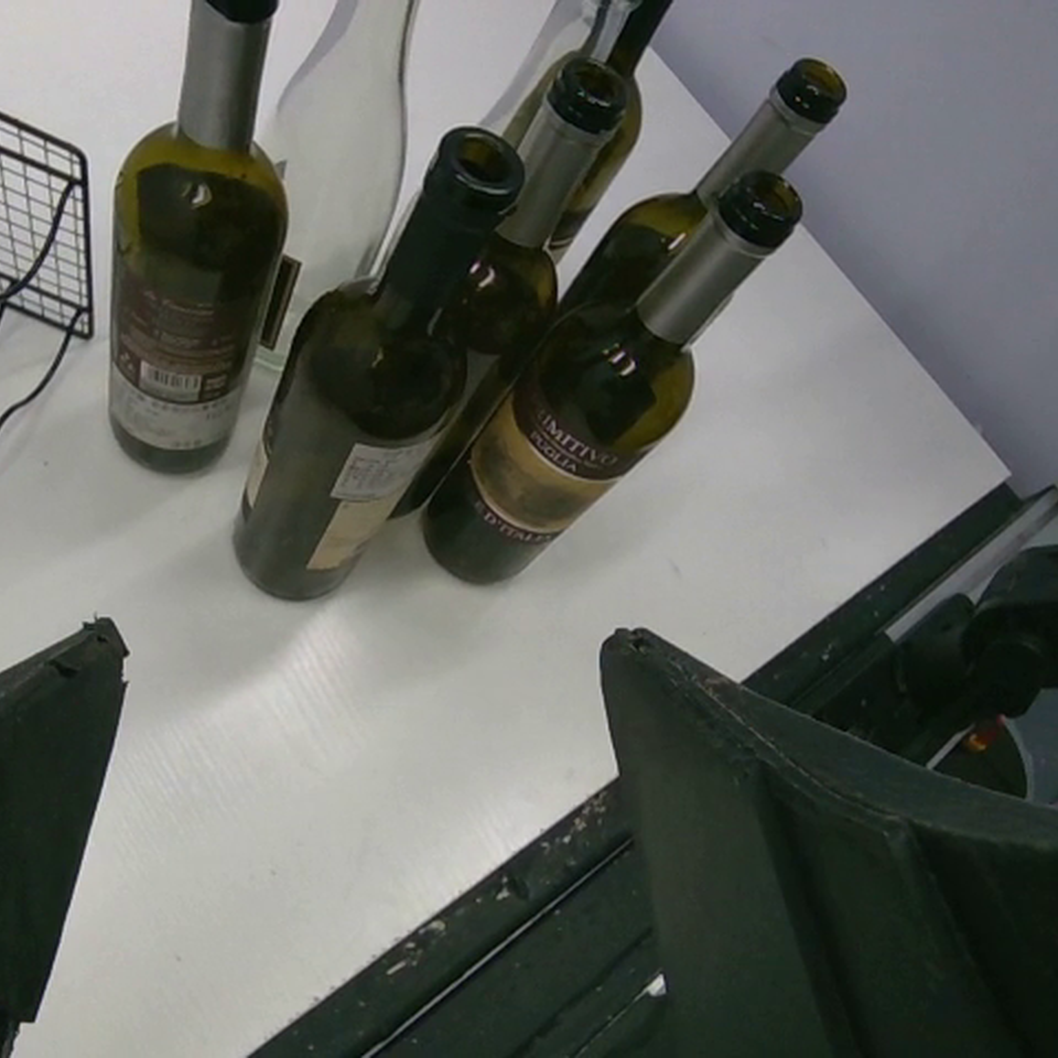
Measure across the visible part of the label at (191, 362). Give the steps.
Physical size ≈ 6.3 cm
Edges: (114, 350), (242, 371)
Size in the image = √((242 - 114)² + (371 - 350)²) = 130 px
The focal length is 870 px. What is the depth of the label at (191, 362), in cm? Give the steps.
Depth = focal length · physical size / size in the image = 870 · 6.3 / 130 = 42.2 cm
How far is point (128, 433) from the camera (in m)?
0.483
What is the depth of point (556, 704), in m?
0.528
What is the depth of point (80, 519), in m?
0.486
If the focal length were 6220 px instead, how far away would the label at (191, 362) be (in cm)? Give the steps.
Depth = focal length · physical size / size in the image = 6220 · 6.3 / 130 = 301.4 cm
